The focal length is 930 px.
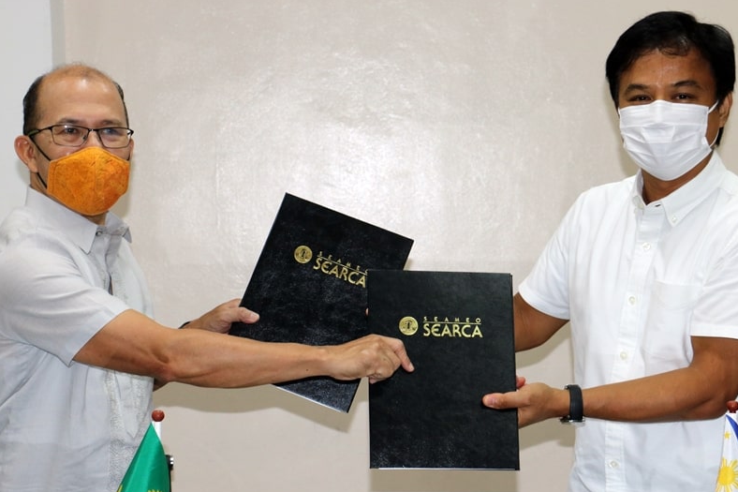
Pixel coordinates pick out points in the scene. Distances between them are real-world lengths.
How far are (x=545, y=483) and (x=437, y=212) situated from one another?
49.7 inches

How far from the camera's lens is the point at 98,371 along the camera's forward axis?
212cm

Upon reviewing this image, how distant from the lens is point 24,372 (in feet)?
6.81

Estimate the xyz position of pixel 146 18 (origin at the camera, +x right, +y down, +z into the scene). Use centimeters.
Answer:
(-95, -97, 393)

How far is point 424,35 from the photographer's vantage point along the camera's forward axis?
13.0 ft

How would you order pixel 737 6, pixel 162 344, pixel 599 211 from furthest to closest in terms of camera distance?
pixel 737 6 → pixel 599 211 → pixel 162 344

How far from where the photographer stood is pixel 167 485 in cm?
201

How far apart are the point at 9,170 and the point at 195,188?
749 mm

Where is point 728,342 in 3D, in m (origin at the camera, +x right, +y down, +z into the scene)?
(0.79, 0.21, 2.04)

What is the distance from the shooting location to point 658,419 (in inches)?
81.0

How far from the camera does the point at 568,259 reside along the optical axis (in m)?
2.49

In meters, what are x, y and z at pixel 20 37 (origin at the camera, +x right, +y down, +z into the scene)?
(-1.40, -0.84, 3.69)

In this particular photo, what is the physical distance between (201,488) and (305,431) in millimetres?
510

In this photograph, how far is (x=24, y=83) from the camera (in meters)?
3.69

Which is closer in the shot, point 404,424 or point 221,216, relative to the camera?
point 404,424

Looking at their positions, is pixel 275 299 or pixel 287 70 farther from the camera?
pixel 287 70

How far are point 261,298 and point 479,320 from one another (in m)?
0.60

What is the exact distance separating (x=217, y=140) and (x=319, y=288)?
1769mm

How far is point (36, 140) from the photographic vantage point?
7.39 ft

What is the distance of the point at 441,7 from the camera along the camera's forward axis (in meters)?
3.96

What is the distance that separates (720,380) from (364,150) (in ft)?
7.36

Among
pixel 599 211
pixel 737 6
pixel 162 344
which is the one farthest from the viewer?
pixel 737 6
